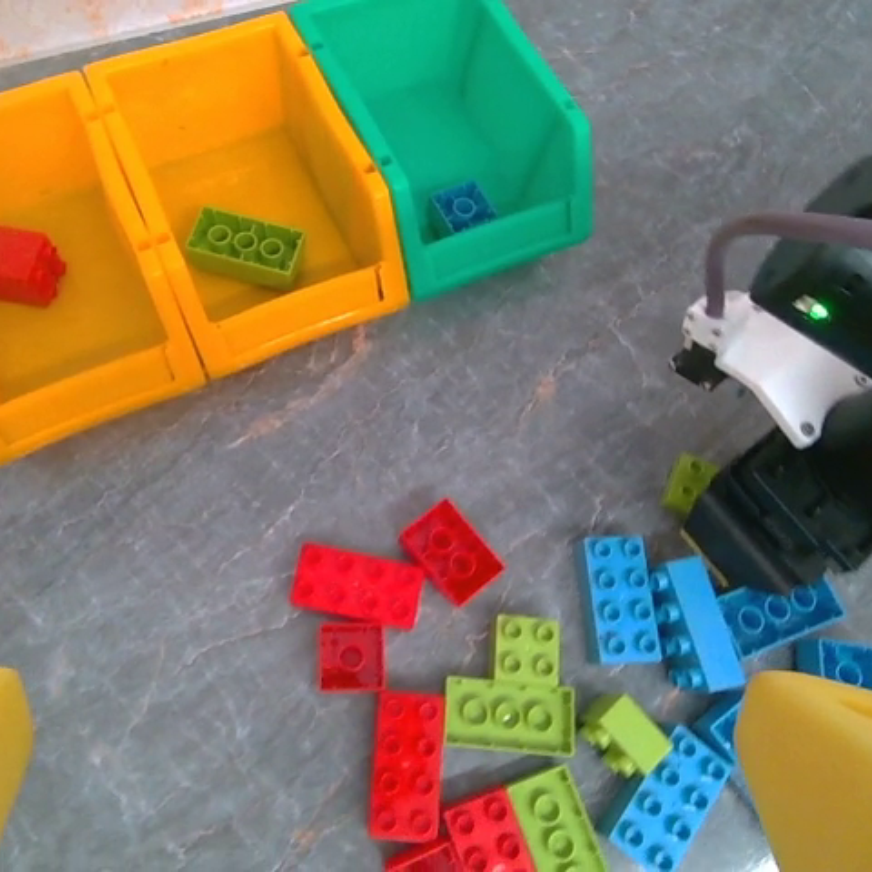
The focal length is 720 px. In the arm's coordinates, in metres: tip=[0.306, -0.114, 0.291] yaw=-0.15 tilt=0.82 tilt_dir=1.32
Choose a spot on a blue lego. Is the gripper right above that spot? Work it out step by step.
Blue lego: pixel (464, 206)
Going straight down, the gripper lands at: (333, 708)
Offset right in the image ≈ 0.075 m
Offset up in the image ≈ 0.286 m
Image right, in the arm's axes = (cos(yaw), sin(yaw)) = (cos(-0.15), sin(-0.15)) = (0.989, -0.149)
Image up, in the arm's axes = (-sin(yaw), cos(yaw)) = (0.149, 0.989)
Move = offset right · image right + offset up · image up = 0.075 · (0.989, -0.149) + 0.286 · (0.149, 0.989) = (0.117, 0.272) m
Target = tip + move = (0.306, -0.114) + (0.117, 0.272) = (0.423, 0.158) m
Length of the move = √(0.117² + 0.272²) = 0.296 m
Lined up (within 0.02 m)? 0.296 ≥ 0.02, so no
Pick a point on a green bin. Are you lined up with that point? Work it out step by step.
Green bin: pixel (529, 91)
Going straight down, the gripper lands at: (333, 708)
Offset right in the image ≈ 0.108 m
Offset up in the image ≈ 0.335 m
Image right, in the arm's axes = (cos(yaw), sin(yaw)) = (cos(-0.15), sin(-0.15)) = (0.989, -0.149)
Image up, in the arm's axes = (-sin(yaw), cos(yaw)) = (0.149, 0.989)
Move = offset right · image right + offset up · image up = 0.108 · (0.989, -0.149) + 0.335 · (0.149, 0.989) = (0.157, 0.315) m
Target = tip + move = (0.306, -0.114) + (0.157, 0.315) = (0.463, 0.201) m
Length of the move = √(0.157² + 0.315²) = 0.352 m
Lined up (within 0.02 m)? 0.352 ≥ 0.02, so no
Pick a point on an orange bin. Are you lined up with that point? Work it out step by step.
Orange bin: pixel (346, 173)
Going straight down, the gripper lands at: (333, 708)
Offset right in the image ≈ 0.002 m
Offset up in the image ≈ 0.274 m
Image right, in the arm's axes = (cos(yaw), sin(yaw)) = (cos(-0.15), sin(-0.15)) = (0.989, -0.149)
Image up, in the arm's axes = (-sin(yaw), cos(yaw)) = (0.149, 0.989)
Move = offset right · image right + offset up · image up = 0.002 · (0.989, -0.149) + 0.274 · (0.149, 0.989) = (0.043, 0.271) m
Target = tip + move = (0.306, -0.114) + (0.043, 0.271) = (0.349, 0.157) m
Length of the move = √(0.043² + 0.271²) = 0.274 m
Lined up (within 0.02 m)? 0.274 ≥ 0.02, so no
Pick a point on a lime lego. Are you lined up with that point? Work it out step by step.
Lime lego: pixel (246, 246)
Going straight down, the gripper lands at: (333, 708)
Offset right in the image ≈ -0.056 m
Offset up in the image ≈ 0.258 m
Image right, in the arm's axes = (cos(yaw), sin(yaw)) = (cos(-0.15), sin(-0.15)) = (0.989, -0.149)
Image up, in the arm's axes = (-sin(yaw), cos(yaw)) = (0.149, 0.989)
Move = offset right · image right + offset up · image up = -0.056 · (0.989, -0.149) + 0.258 · (0.149, 0.989) = (-0.017, 0.264) m
Target = tip + move = (0.306, -0.114) + (-0.017, 0.264) = (0.289, 0.150) m
Length of the move = √((-0.017)² + 0.264²) = 0.265 m
Lined up (within 0.02 m)? 0.265 ≥ 0.02, so no
